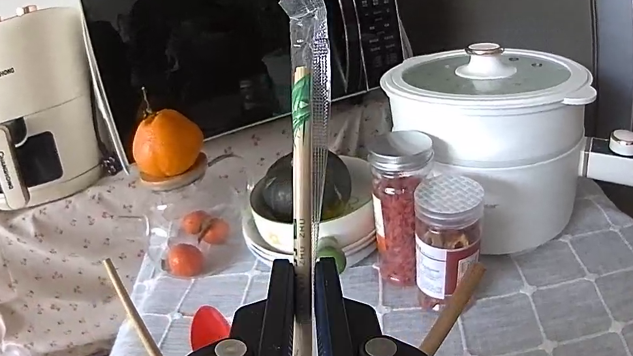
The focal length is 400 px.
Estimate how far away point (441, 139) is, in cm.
34.3
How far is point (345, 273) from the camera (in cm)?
41.5
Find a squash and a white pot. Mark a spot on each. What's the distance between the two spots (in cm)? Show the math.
Squash: at (166, 140), depth ~ 39.6 cm
White pot: at (500, 113), depth ~ 30.4 cm
Difference across the image ~ 30.4 cm
Depth difference = 39.6 - 30.4 = 9.2 cm
Distance = sqrt(difference across the image**2 + depth difference**2) = sqrt(30.4**2 + 9.2**2) = 31.8 cm
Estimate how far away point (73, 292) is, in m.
0.544
